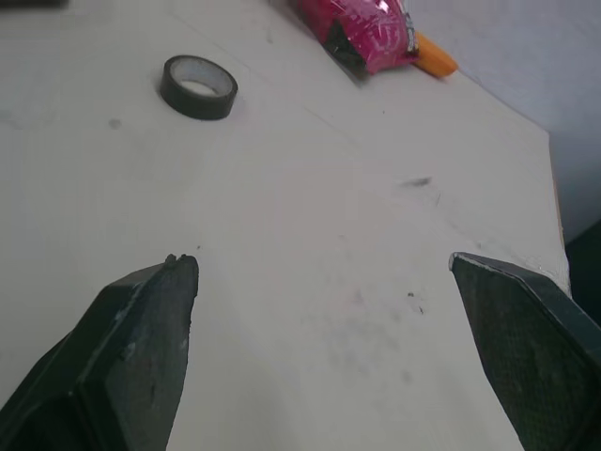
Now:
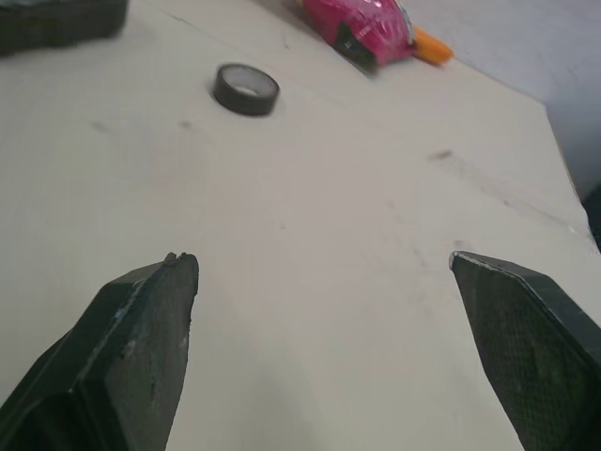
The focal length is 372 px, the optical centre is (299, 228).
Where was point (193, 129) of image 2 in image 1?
[122, 129]
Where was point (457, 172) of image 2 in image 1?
[431, 205]
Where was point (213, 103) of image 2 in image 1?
[159, 102]
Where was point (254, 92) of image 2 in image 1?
[208, 91]
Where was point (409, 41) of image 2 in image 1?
[409, 49]
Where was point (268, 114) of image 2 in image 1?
[221, 118]
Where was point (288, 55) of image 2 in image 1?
[268, 51]
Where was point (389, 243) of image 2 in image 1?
[325, 290]
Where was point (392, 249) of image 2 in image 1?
[326, 297]
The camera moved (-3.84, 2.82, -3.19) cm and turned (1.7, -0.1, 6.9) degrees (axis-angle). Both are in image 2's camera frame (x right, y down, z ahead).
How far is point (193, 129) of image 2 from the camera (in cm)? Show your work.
Match in image 1: (122, 129)
Lens distortion: small
Corrected for the turn = (122, 129) rotated by (-1.7, 0.1, -6.9) degrees = (114, 162)
Shift in x = 114 - 193 = -79 px
Pixels from centre = 114 - 299 = -185 px
Depth = (focal length × move right - pixels from centre × move ahead) / shift = (372 × (-3.84) - (-185) × (-3.19)) / (-79) = (-1428.48 - 590.15) / (-79) = -2018.63 / (-79) = 25.6 cm
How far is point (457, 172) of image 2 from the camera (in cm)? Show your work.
Match in image 1: (431, 205)
Lens distortion: small
Corrected for the turn = (431, 205) rotated by (-1.7, 0.1, -6.9) degrees = (428, 200)
Shift in x = 428 - 457 = -29 px
Pixels from centre = 428 - 299 = 129 px
Depth = (focal length × move right - pixels from centre × move ahead) / shift = (372 × (-3.84) - 129 × (-3.19)) / (-29) = (-1428.48 - (-411.51)) / (-29) = -1016.97 / (-29) = 35.1 cm
